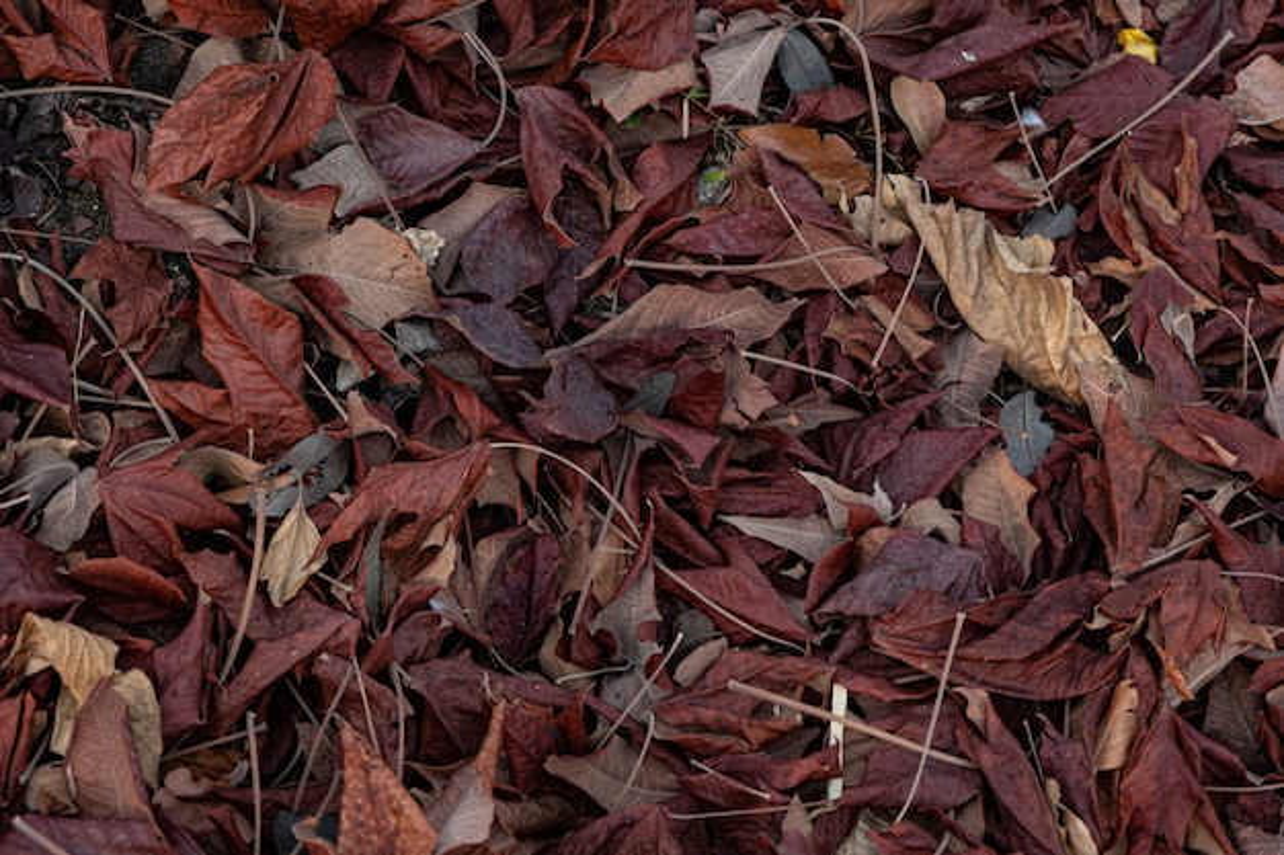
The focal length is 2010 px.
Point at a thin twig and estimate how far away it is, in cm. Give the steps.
Location: (733, 267)
Endpoints: (624, 265), (852, 251)
Size in pixels = sqrt((852 - 624)**2 + (265 - 251)**2) = 228 px
Physical size ~ 9.6 cm
Distance = focal length * physical size / size in pixels = 2010 * 9.6 / 228 = 84.6 cm
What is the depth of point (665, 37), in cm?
85.5
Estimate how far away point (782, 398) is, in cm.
85.0
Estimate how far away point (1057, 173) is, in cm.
90.7
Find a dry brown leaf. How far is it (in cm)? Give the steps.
Location: (698, 314)
Endpoints: (546, 353), (800, 304)
Size in pixels = sqrt((800 - 546)**2 + (353 - 304)**2) = 259 px
Physical size ~ 10.8 cm
Distance = focal length * physical size / size in pixels = 2010 * 10.8 / 259 = 83.8 cm
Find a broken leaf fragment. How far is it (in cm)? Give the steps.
Location: (1016, 300)
Endpoints: (903, 185), (1120, 386)
Size in pixels = sqrt((1120 - 903)**2 + (386 - 185)**2) = 296 px
Physical size ~ 12.8 cm
Distance = focal length * physical size / size in pixels = 2010 * 12.8 / 296 = 86.9 cm
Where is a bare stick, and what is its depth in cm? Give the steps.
Location: (850, 724)
Endpoints: (727, 683), (975, 767)
Size in pixels = sqrt((975 - 727)**2 + (767 - 683)**2) = 262 px
Physical size ~ 10.3 cm
Distance = focal length * physical size / size in pixels = 2010 * 10.3 / 262 = 79.0 cm
